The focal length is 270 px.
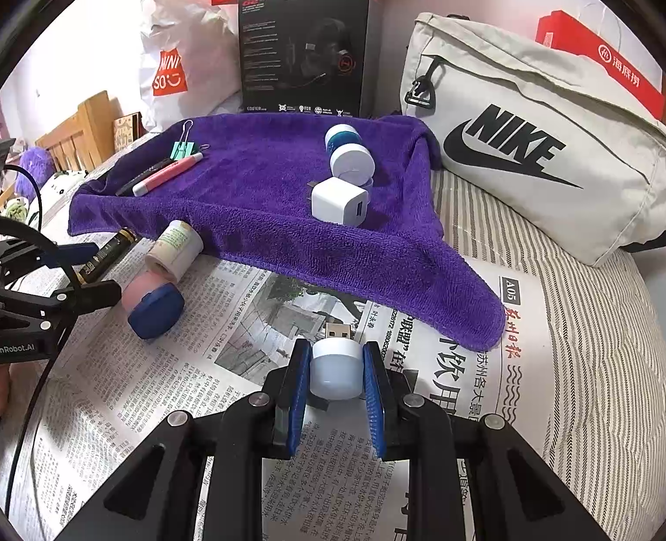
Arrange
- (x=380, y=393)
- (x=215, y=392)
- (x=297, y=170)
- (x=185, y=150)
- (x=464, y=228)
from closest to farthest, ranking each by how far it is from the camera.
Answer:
(x=380, y=393) < (x=215, y=392) < (x=464, y=228) < (x=297, y=170) < (x=185, y=150)

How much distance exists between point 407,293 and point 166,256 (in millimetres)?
137

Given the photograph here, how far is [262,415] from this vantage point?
0.227 feet

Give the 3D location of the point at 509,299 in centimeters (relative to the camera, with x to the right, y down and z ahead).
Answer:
(10.9, 1.7, 14.0)

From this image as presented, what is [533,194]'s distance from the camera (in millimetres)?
193

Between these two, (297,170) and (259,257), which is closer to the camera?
(259,257)

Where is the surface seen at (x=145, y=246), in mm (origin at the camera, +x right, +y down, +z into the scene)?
(-150, -21, 177)

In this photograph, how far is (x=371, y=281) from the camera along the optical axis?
0.138 m

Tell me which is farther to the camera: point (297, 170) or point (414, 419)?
point (297, 170)

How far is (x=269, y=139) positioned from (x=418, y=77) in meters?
0.191

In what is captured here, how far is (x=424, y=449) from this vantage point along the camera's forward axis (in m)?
0.054

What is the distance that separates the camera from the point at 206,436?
2.47 inches

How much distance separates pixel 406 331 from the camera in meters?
0.134

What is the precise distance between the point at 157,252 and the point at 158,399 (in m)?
0.082

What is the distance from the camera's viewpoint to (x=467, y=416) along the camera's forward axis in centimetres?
10.0

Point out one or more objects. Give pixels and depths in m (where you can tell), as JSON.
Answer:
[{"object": "small white USB light", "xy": [336, 366], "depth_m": 0.102}, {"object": "Nike bag", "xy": [527, 137], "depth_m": 0.172}, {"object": "black headset box", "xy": [302, 50]}, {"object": "newspaper", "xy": [165, 377], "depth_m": 0.110}]

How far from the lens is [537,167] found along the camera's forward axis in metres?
0.177

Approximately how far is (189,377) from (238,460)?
7.9cm
